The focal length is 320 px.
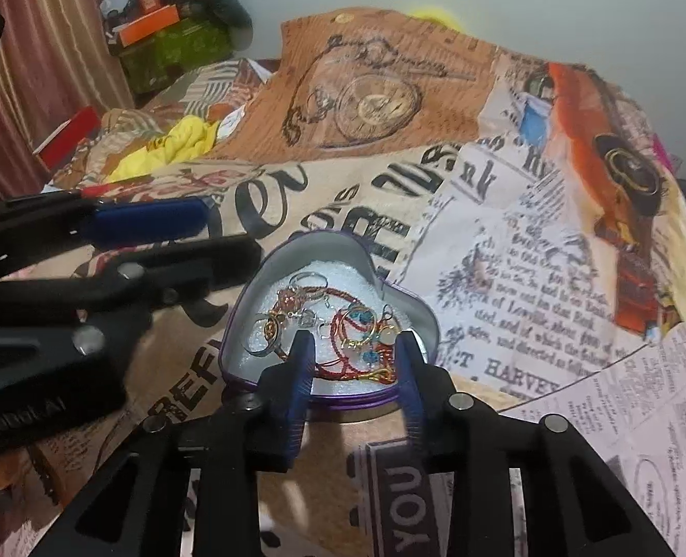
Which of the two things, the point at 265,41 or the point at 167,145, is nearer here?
the point at 167,145

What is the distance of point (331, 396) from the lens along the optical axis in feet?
0.41

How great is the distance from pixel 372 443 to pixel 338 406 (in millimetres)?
33

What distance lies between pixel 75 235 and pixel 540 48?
1.38 meters

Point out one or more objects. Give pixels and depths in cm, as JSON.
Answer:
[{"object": "printed bedspread", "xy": [516, 242], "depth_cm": 19.2}]

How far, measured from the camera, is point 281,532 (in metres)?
0.11

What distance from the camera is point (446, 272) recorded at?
191mm

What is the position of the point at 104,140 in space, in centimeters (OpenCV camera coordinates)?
(-66.9, -37.2, 64.4)

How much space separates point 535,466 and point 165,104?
1.14 metres

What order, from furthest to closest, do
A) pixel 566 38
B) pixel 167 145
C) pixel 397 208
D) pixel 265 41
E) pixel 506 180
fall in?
pixel 265 41
pixel 566 38
pixel 167 145
pixel 506 180
pixel 397 208

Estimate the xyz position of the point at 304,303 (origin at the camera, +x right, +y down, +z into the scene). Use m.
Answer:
(-0.019, 0.013, 0.163)

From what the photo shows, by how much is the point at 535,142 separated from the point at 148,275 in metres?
0.45

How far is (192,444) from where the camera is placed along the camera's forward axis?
68mm

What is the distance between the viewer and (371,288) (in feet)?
0.54

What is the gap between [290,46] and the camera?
47.1 centimetres

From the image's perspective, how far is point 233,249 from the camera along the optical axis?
0.10m

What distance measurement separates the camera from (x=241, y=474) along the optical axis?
5.6 cm

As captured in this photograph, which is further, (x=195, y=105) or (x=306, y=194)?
(x=195, y=105)
